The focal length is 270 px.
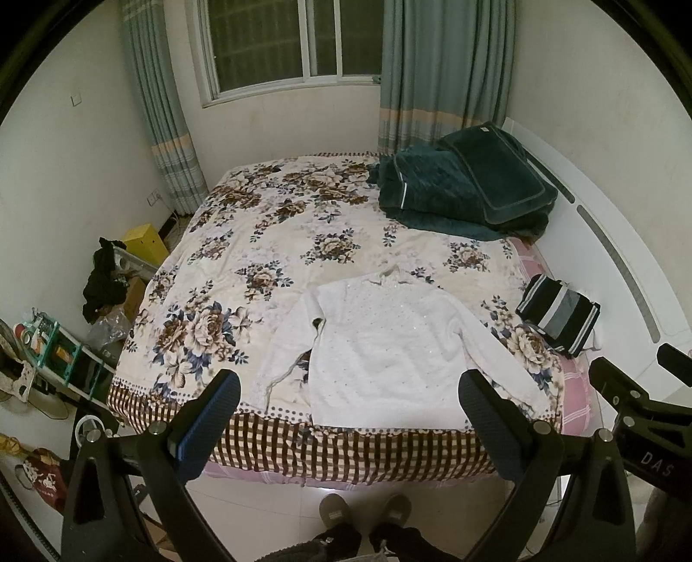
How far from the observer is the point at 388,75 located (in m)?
1.26

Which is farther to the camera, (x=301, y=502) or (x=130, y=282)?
(x=130, y=282)

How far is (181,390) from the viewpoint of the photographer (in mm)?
693

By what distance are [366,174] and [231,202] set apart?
0.79 m

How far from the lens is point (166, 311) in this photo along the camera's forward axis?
34.82 inches

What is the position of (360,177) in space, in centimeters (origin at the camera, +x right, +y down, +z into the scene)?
(7.0, -65.5, 140.5)

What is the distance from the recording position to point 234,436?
0.61m

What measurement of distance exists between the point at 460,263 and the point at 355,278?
0.45 m

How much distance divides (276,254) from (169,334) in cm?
54.6

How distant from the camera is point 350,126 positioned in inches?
64.92

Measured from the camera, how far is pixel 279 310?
891mm

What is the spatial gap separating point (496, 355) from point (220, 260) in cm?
113.9

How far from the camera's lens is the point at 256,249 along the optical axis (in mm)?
1087

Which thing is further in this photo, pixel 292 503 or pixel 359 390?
pixel 292 503

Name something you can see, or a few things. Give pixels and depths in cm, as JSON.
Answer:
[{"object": "folded black-and-grey striped garment", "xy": [558, 314], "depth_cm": 75.7}, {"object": "yellow box", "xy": [145, 242], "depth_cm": 145.2}, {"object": "floral bedspread", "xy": [268, 242], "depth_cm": 110.9}, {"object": "green blanket", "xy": [463, 195], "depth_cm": 104.5}, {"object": "small white knit sweater", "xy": [385, 346], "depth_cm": 80.2}]

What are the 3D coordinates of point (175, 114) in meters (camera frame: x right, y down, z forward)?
(-1.337, -1.373, 1.360)

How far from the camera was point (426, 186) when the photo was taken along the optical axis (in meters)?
1.07

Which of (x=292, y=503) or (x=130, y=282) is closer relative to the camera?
(x=292, y=503)
